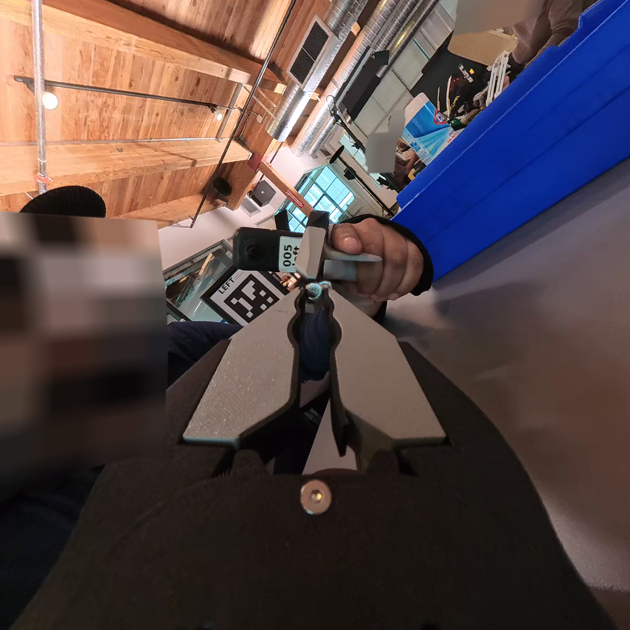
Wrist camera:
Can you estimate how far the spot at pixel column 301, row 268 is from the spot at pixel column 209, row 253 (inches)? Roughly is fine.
About 208in.
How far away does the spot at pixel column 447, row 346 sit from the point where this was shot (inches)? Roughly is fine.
I'd estimate 9in.
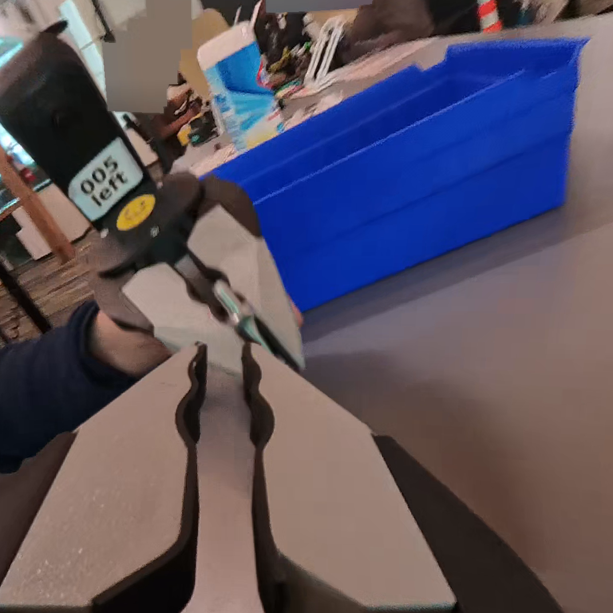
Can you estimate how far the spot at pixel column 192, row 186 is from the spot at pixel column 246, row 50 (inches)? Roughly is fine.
About 22in.
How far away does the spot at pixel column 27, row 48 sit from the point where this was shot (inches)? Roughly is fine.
I'd estimate 8in.
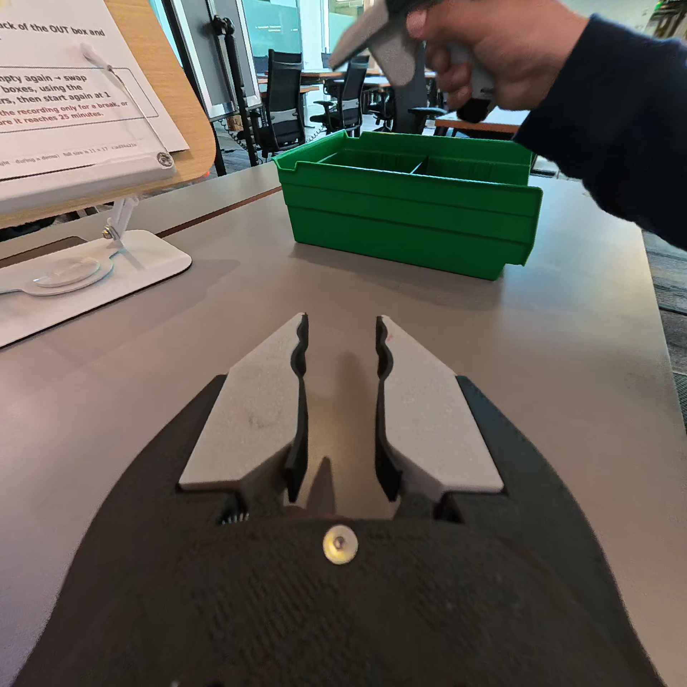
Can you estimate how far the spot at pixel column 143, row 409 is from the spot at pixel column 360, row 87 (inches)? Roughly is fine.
About 170in.
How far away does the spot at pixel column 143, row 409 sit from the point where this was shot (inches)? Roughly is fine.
I'd estimate 8in.
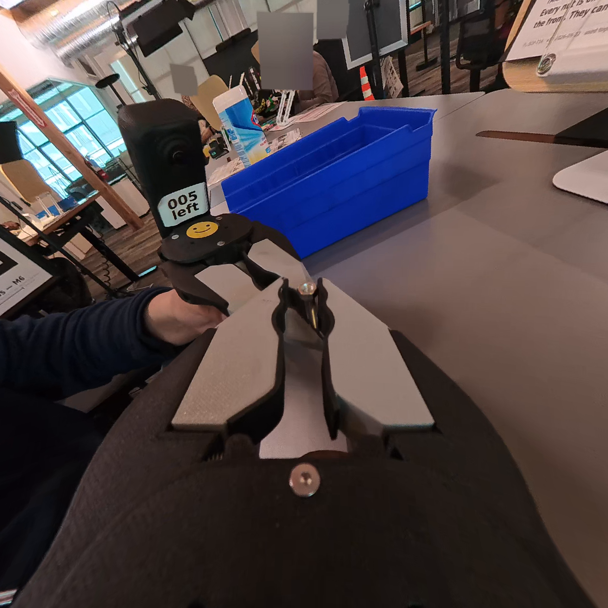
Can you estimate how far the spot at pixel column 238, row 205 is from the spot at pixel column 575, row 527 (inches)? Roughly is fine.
About 21in.
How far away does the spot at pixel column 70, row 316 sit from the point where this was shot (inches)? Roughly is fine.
I'd estimate 14in.
